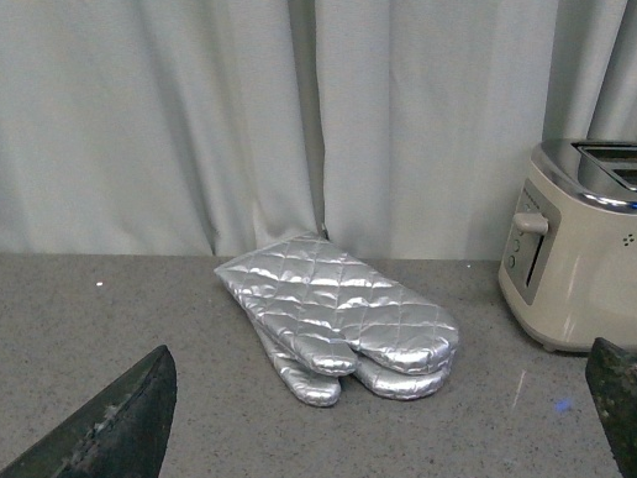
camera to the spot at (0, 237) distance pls Approximately 674mm.
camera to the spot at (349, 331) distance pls Approximately 492mm.
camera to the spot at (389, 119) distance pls Approximately 586mm.
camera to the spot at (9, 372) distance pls Approximately 483mm.
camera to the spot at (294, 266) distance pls Approximately 594mm.
